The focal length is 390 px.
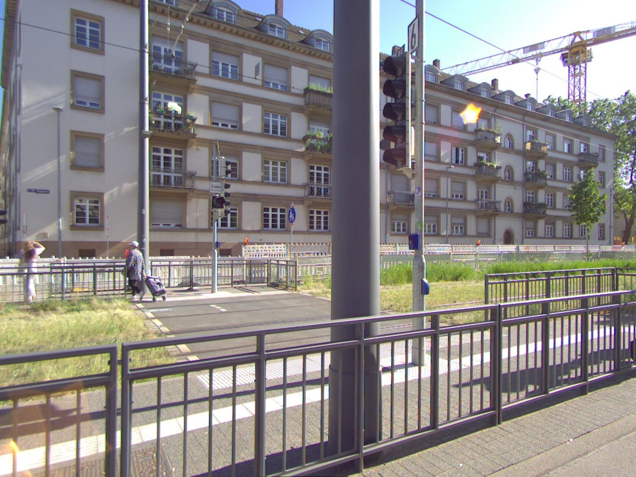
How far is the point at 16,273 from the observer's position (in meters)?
9.95

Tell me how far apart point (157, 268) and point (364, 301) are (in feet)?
22.0

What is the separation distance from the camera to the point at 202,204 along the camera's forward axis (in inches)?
966

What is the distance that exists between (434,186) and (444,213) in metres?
2.56

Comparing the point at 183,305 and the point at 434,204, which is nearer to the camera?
the point at 183,305

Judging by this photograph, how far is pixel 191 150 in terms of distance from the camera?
2422 cm

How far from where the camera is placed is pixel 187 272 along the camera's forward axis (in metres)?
15.1

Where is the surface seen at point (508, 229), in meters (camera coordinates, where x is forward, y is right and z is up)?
(41.23, 19.78, 0.86)

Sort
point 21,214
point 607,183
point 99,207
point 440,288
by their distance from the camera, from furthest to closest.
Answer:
point 607,183, point 99,207, point 21,214, point 440,288

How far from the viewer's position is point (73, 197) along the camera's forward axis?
25033mm

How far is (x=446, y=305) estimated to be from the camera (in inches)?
375

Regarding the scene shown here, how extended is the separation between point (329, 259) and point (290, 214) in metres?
11.7

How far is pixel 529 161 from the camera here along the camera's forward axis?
143 feet

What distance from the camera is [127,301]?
957 cm

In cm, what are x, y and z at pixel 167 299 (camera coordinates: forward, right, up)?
(1013, -396, -154)

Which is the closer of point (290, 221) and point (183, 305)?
point (183, 305)

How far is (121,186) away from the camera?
22.1 m

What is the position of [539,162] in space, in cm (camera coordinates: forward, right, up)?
(4400, 2437, 800)

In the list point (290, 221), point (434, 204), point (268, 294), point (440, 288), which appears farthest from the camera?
point (434, 204)

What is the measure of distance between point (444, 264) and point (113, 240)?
1779 cm

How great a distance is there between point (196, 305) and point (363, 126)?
25.2ft

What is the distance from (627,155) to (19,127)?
6518 centimetres

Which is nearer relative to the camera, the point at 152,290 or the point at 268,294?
the point at 152,290
